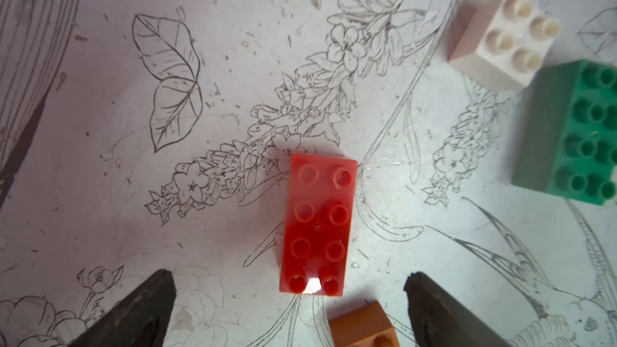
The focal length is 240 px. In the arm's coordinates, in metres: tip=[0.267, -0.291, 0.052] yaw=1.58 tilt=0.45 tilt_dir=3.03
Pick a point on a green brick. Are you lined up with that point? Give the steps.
Green brick: pixel (575, 160)
Going straight down, the gripper lands at: (289, 257)
Offset right in the image: about 0.142 m
Offset up in the image: about 0.044 m
Image right, in the arm's axes = (cos(yaw), sin(yaw)) = (cos(1.58), sin(1.58)) = (-0.009, 1.000)
Image up, in the arm's axes = (-sin(yaw), cos(yaw)) = (-1.000, -0.009)
Move = offset right * image right + offset up * image up = 0.142 * (-0.009, 1.000) + 0.044 * (-1.000, -0.009) = (-0.045, 0.142) m
New position = tip + move = (0.267, -0.291) + (-0.045, 0.142) = (0.222, -0.149) m
Length of the move = sqrt((-0.045)^2 + 0.142^2) = 0.149 m
Lined up (within 0.02 m)? 0.149 >= 0.02, so no
